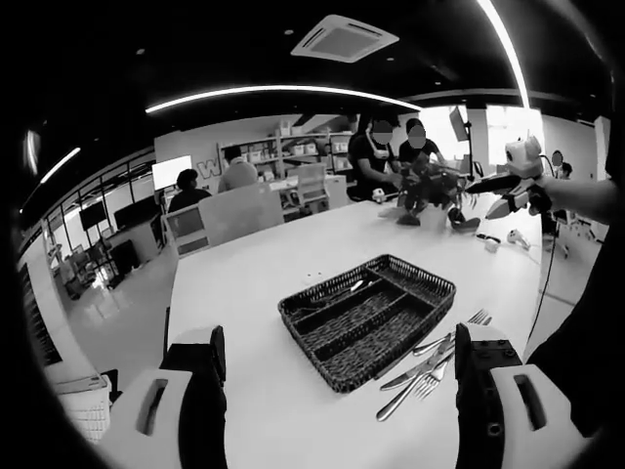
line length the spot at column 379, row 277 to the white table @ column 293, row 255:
0.37 meters
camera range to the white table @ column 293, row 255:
0.77 meters
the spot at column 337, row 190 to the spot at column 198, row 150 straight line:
4.01 meters
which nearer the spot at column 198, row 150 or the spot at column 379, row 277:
The spot at column 379, row 277
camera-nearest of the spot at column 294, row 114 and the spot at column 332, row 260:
The spot at column 332, row 260
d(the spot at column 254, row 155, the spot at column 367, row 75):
3.46 meters
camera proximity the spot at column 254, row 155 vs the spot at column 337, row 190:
The spot at column 337, row 190
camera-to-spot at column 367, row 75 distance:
3.26 meters
